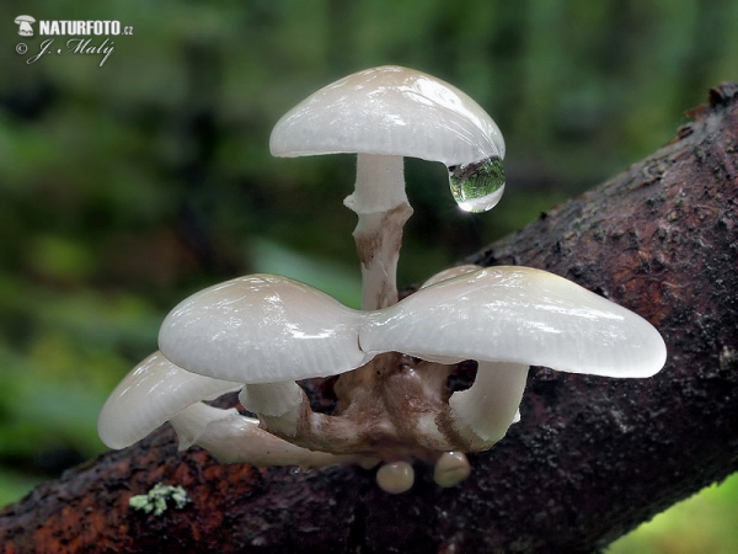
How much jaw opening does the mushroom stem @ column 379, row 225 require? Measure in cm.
Close to 0.5 centimeters.
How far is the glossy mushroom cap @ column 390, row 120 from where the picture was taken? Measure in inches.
3.5 inches or so.
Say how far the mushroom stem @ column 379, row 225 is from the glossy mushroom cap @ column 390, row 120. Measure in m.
It's about 0.018 meters.
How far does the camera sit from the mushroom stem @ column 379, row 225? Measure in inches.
The depth is 4.1 inches.
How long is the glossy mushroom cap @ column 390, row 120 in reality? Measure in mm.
Best guess, 18 millimeters.
